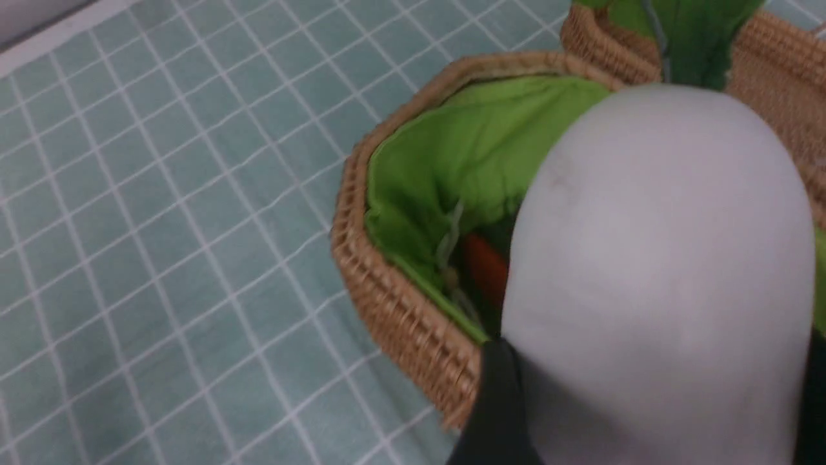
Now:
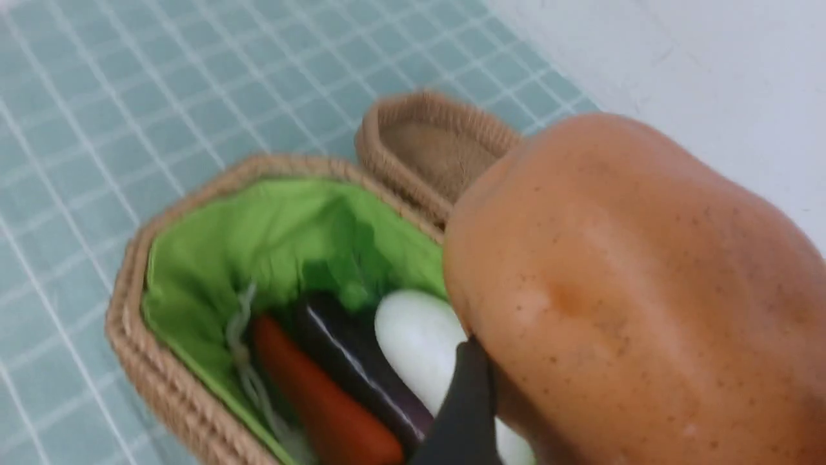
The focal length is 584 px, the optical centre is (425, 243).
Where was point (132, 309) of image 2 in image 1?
[356, 227]
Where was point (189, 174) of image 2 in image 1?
[382, 100]
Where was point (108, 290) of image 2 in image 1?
[320, 219]
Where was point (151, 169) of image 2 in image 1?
[348, 99]
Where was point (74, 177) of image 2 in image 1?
[278, 113]
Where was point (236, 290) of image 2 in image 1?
[444, 211]
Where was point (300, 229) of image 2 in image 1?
[510, 140]
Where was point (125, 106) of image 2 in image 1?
[316, 39]
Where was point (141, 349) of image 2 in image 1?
[367, 267]
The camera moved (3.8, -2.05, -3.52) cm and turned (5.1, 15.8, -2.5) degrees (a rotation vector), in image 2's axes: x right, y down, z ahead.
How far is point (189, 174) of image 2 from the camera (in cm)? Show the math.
Same point in image 1: (382, 100)
Lens distortion: small
Without the rotation = (382, 100) rotated by (-5.1, -15.8, 2.5) degrees = (220, 142)
Parallax in y = 142 - 174 = -32 px
Pixels from centre = 142 - 243 = -101 px
Depth = (focal length * move down - pixels from centre * move ahead) / parallax = (584 * (-2.05) - (-101) * (-3.52)) / (-32) = (-1197.2 - 355.52) / (-32) = -1552.72 / (-32) = 48.5 cm
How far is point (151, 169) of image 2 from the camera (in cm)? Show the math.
Same point in image 1: (348, 99)
Lens distortion: small
Without the rotation = (348, 99) rotated by (-5.1, -15.8, 2.5) degrees = (182, 137)
Parallax in y = 137 - 169 = -32 px
Pixels from centre = 137 - 243 = -106 px
Depth = (focal length * move down - pixels from centre * move ahead) / parallax = (584 * (-2.05) - (-106) * (-3.52)) / (-32) = (-1197.2 - 373.12) / (-32) = -1570.32 / (-32) = 49.1 cm
